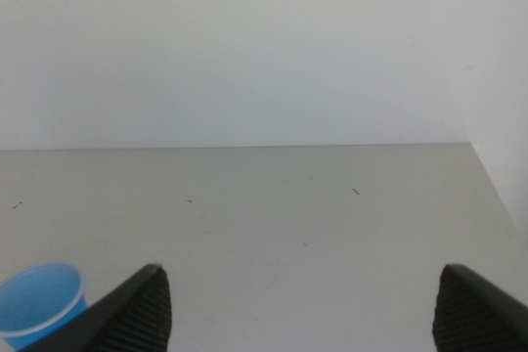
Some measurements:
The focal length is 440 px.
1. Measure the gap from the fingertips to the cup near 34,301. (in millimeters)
329 mm
